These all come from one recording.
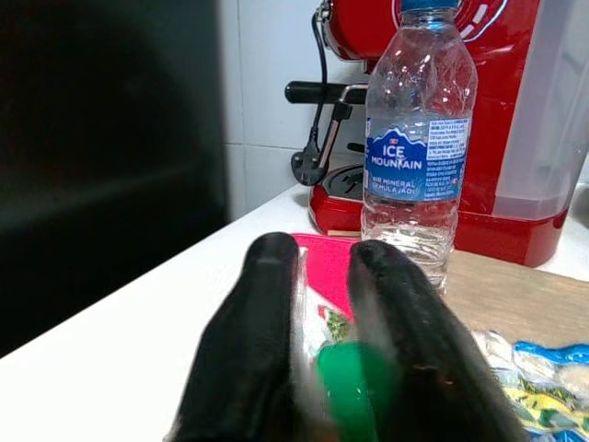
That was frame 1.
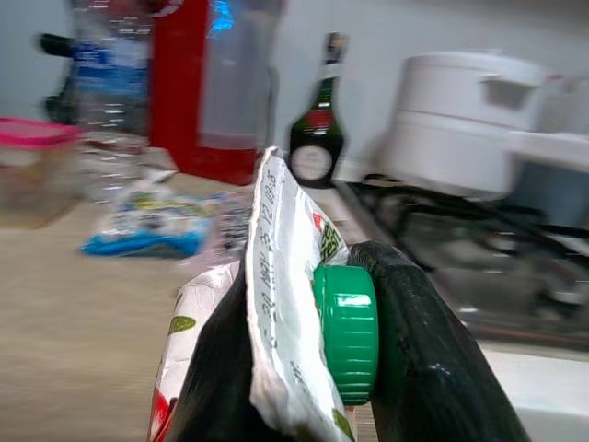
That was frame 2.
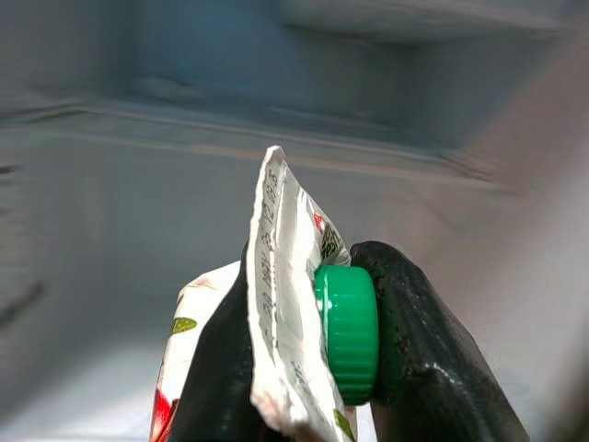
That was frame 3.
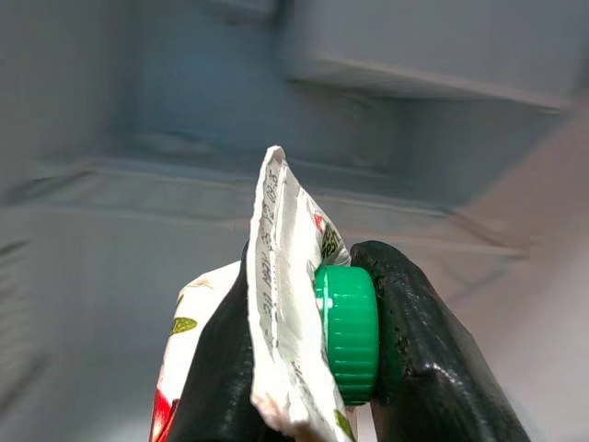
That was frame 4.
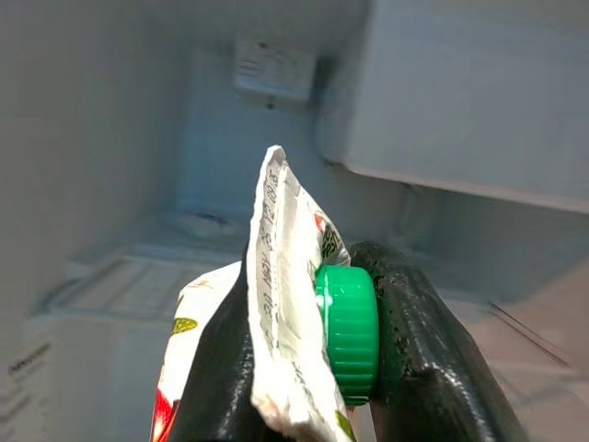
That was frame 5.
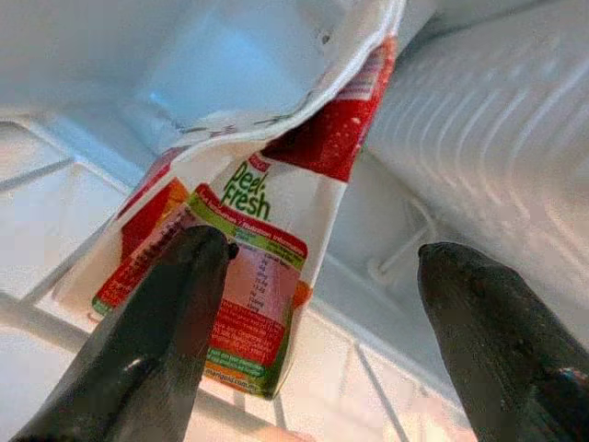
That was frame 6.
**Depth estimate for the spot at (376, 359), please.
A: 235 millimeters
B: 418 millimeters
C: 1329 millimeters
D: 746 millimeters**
A

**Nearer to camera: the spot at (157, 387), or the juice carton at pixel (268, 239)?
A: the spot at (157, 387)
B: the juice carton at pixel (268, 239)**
A

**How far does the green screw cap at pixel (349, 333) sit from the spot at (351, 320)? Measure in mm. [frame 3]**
2 millimeters.

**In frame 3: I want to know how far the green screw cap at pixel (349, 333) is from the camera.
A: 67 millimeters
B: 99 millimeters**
A

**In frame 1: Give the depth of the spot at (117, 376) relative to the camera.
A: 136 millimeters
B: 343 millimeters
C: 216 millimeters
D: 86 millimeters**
C

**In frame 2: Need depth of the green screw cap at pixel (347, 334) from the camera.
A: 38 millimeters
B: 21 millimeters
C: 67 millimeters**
C

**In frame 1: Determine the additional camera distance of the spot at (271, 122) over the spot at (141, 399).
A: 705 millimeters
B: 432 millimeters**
B

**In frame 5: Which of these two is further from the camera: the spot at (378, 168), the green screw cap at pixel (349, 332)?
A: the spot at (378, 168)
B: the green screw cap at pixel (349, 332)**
A

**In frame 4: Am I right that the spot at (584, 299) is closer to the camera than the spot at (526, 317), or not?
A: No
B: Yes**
B

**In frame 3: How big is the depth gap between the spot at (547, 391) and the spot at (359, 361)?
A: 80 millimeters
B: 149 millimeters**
B

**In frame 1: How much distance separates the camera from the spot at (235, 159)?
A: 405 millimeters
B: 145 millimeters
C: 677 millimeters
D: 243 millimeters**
C

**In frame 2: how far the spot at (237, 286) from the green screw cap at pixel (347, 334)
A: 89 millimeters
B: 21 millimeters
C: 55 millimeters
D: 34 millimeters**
B

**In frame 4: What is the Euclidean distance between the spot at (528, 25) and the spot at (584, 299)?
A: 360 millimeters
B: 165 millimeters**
B

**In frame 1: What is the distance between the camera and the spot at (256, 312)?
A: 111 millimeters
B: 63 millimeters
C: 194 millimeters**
B

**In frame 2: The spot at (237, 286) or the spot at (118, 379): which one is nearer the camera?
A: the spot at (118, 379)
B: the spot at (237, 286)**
B

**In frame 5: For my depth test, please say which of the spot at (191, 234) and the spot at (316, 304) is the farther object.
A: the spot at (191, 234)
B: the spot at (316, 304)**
A

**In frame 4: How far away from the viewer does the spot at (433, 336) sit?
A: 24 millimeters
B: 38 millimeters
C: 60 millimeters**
C

